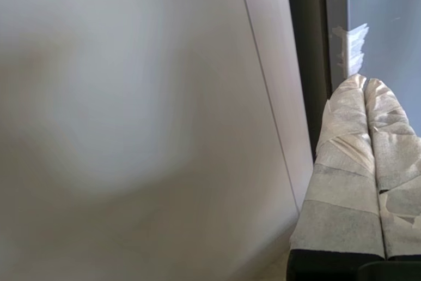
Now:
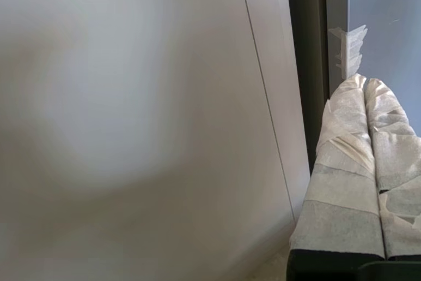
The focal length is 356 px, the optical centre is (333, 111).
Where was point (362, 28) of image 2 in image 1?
[364, 26]
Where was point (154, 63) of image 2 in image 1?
[155, 67]
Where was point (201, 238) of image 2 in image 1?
[207, 240]
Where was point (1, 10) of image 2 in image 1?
[2, 19]
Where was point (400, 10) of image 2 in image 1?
[400, 7]
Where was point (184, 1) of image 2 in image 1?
[184, 4]
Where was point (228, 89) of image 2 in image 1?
[230, 91]
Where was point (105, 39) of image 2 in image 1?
[106, 44]
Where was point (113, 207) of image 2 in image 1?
[118, 211]
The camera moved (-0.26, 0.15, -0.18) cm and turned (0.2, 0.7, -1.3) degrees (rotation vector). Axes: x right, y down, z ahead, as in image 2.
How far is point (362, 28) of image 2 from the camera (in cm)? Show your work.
In image 1: (364, 26)
Lens distortion: small
Corrected for the turn = (364, 26) rotated by (-0.2, -0.7, 1.3) degrees = (362, 28)
Shift in x = 362 - 362 = 0 px, too small to triangulate
Estimated depth ≈ 51.4 cm
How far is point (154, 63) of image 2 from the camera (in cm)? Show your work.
In image 1: (155, 67)
Lens distortion: small
Corrected for the turn = (155, 67) rotated by (-0.2, -0.7, 1.3) degrees = (151, 64)
Shift in x = 151 - 154 = -3 px, too small to triangulate
Estimated depth ≈ 39.1 cm
